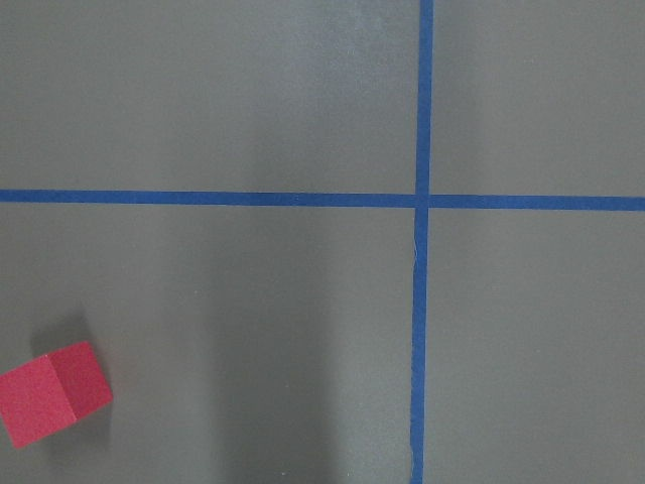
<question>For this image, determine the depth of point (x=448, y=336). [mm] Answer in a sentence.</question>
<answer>In this image, the depth of point (x=448, y=336) is roughly 346 millimetres.</answer>
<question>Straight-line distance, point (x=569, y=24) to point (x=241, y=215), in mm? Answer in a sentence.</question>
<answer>A straight line from point (x=569, y=24) to point (x=241, y=215) would be 282 millimetres long.</answer>
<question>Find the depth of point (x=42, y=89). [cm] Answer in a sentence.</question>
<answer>Point (x=42, y=89) sits 36.9 centimetres from the camera.</answer>
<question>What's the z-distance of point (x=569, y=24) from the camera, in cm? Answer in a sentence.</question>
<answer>The distance between the lens and point (x=569, y=24) is 34.1 centimetres.</answer>
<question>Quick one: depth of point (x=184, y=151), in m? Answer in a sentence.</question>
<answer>The range from the camera to point (x=184, y=151) is 0.360 metres.</answer>
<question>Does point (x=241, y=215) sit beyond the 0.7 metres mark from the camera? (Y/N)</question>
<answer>N</answer>
